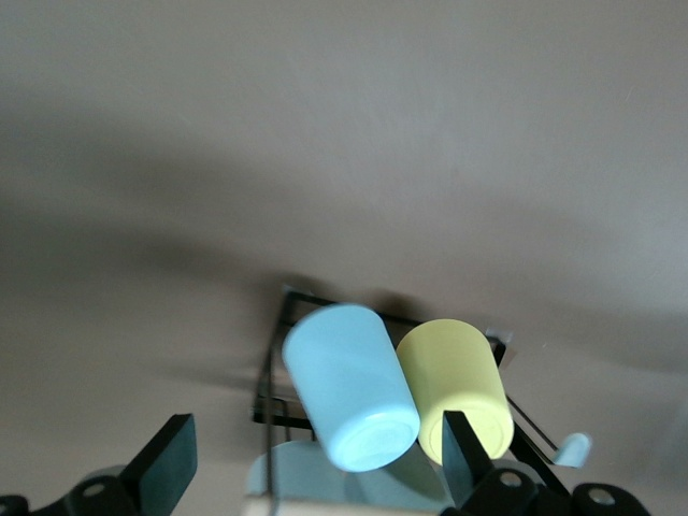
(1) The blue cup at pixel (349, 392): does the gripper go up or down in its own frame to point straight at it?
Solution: down
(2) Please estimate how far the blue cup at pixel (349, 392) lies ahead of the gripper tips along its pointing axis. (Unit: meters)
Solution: 0.084 m
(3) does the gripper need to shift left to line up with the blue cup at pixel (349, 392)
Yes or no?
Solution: no
